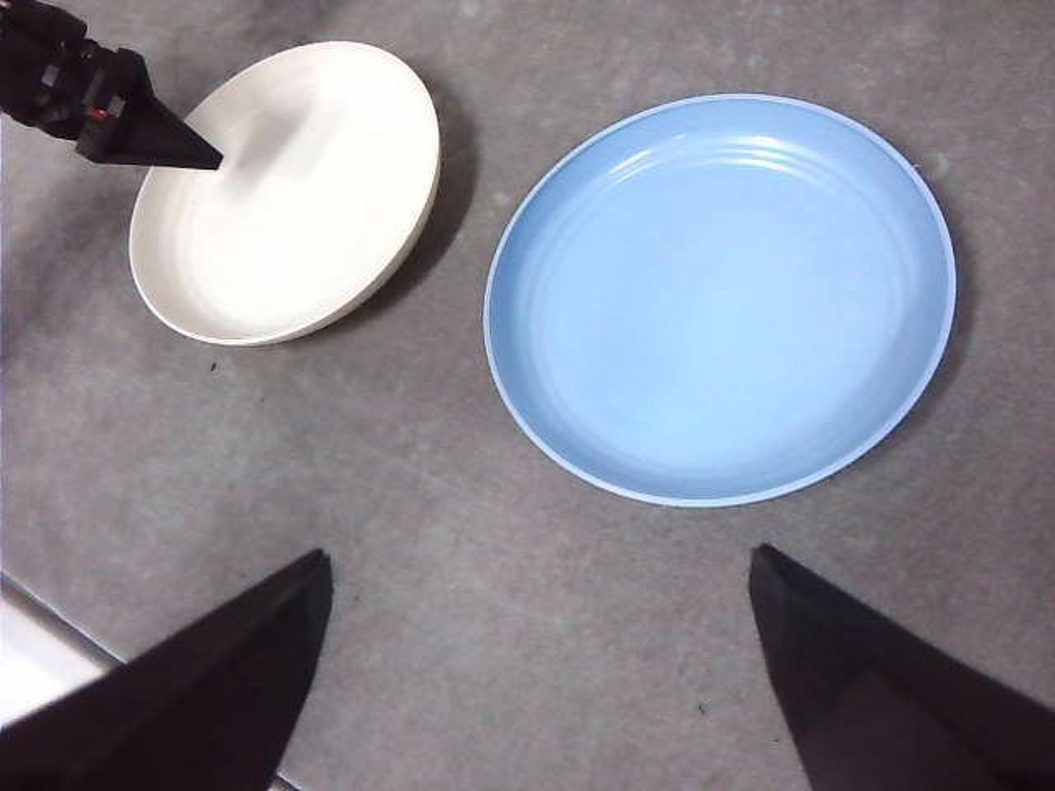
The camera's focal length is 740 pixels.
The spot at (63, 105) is 10.9 centimeters above the table.
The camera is 31.9 centimeters above the table.
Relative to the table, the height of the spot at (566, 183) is 2.1 centimeters.
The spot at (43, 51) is 13.0 centimeters above the table.
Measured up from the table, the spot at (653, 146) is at 1.6 centimeters.
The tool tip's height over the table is 19.8 centimeters.
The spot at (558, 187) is 2.2 centimeters above the table.
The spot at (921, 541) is 0.0 centimeters above the table.
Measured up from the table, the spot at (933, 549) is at 0.0 centimeters.
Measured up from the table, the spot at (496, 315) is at 2.2 centimeters.
